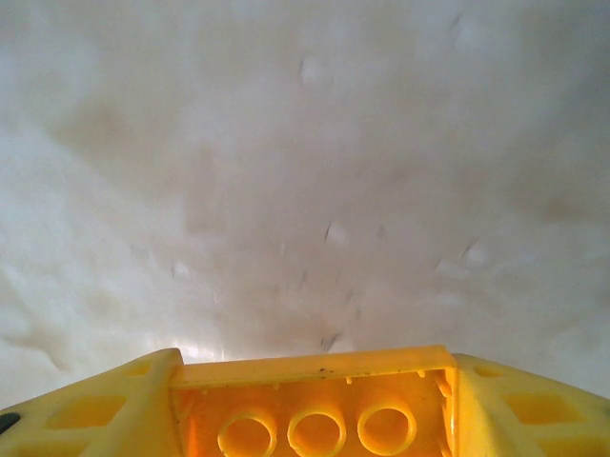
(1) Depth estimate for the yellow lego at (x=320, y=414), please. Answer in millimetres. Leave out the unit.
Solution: 84
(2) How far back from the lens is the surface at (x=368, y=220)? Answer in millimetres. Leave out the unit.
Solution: 126
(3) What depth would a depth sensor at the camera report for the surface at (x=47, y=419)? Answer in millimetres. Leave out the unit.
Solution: 67
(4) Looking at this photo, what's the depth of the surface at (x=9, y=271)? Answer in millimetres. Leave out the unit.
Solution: 135
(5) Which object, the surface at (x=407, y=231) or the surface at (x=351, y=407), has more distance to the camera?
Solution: surface at (x=407, y=231)
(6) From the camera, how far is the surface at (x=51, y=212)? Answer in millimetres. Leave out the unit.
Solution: 132
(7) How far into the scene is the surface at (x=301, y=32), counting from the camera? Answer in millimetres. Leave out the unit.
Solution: 122
